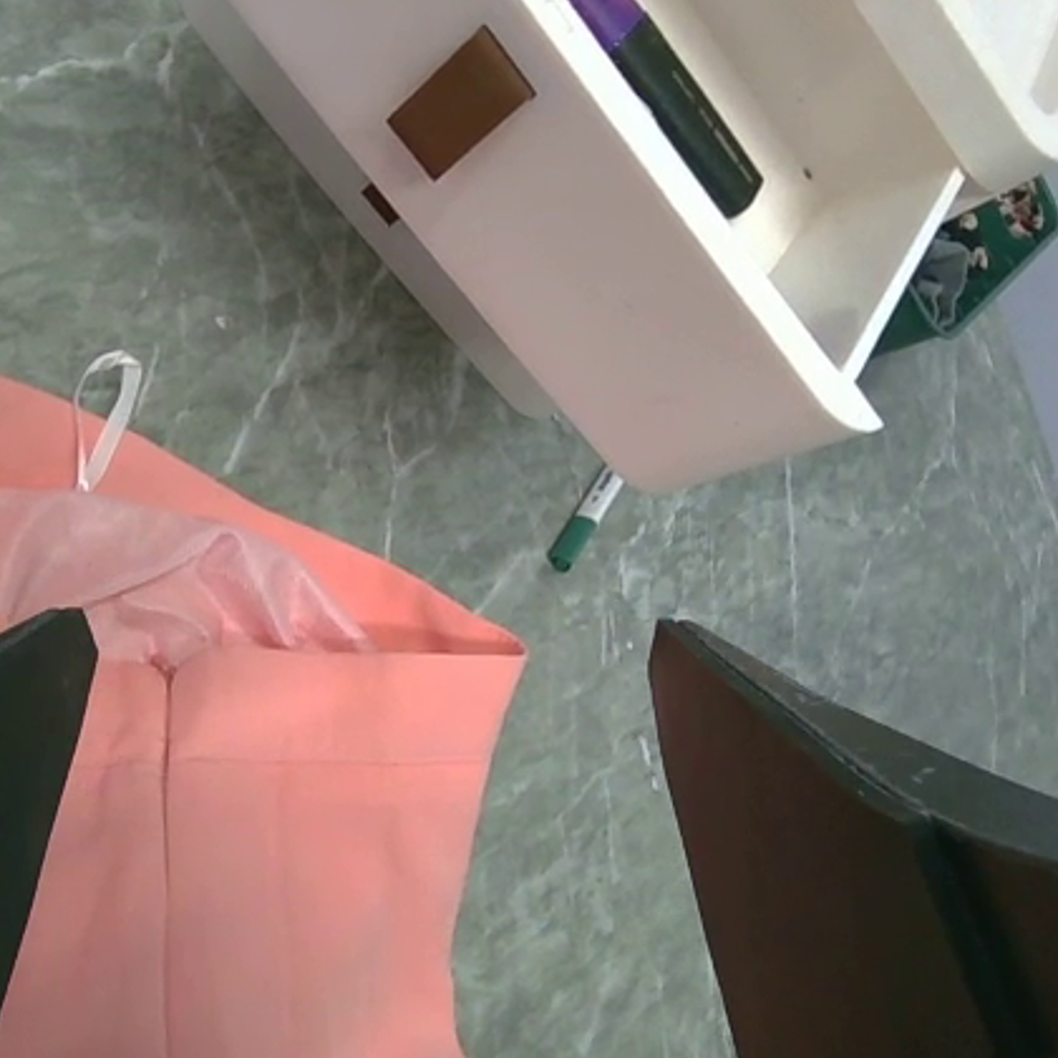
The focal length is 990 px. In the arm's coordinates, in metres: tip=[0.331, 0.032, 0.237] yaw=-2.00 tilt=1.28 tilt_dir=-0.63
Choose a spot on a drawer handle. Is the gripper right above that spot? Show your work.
Drawer handle: pixel (474, 91)
Where the gripper would land: (24, 760)
Offset right in the image ≈ 0.042 m
Offset up in the image ≈ 0.147 m
Image right, in the arm's axes = (cos(yaw), sin(yaw)) = (cos(-2.00), sin(-2.00)) = (-0.416, -0.909)
Image up, in the arm's axes = (-sin(yaw), cos(yaw)) = (0.909, -0.416)
Move = offset right · image right + offset up · image up = 0.042 · (-0.416, -0.909) + 0.147 · (0.909, -0.416) = (0.116, -0.099) m
Target = tip + move = (0.331, 0.032) + (0.116, -0.099) = (0.447, -0.067) m
Distance to move = √(0.116² + (-0.099)²) = 0.153 m
Lined up (within 0.02 m)? 0.153 ≥ 0.02, so no
